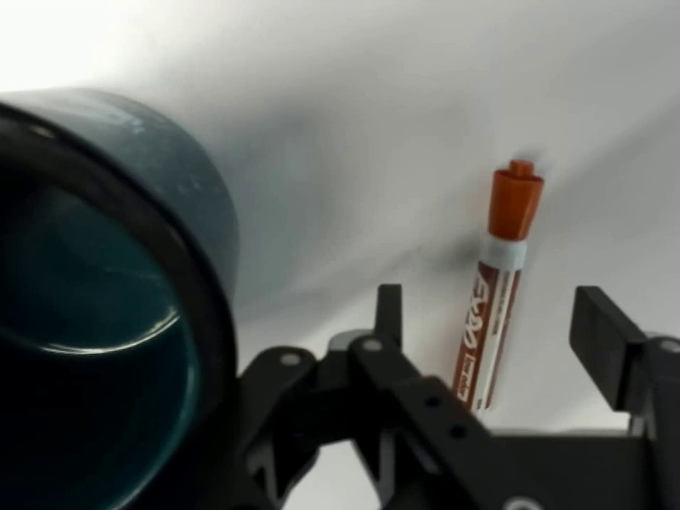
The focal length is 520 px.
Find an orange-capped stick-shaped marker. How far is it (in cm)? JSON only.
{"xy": [498, 283], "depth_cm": 21.2}
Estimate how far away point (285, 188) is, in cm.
19.1
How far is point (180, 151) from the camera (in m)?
0.162
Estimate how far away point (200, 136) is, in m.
0.179
